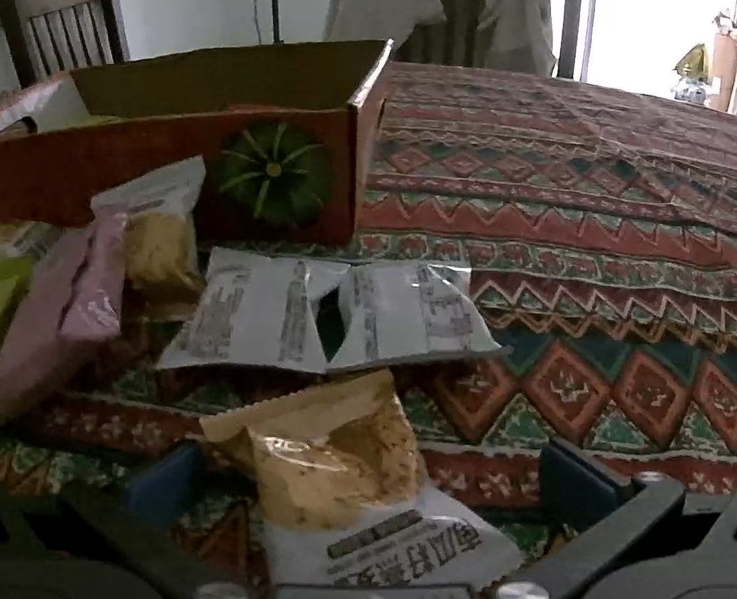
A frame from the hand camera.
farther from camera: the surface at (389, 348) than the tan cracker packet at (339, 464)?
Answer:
yes
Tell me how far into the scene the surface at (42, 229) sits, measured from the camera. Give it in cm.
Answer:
approx. 25cm
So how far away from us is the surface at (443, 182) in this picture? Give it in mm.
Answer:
approx. 322mm
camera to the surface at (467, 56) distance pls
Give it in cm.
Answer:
approx. 109cm
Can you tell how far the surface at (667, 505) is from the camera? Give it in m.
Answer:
approx. 0.07m
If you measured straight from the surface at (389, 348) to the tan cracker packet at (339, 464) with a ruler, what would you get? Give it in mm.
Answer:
approx. 51mm
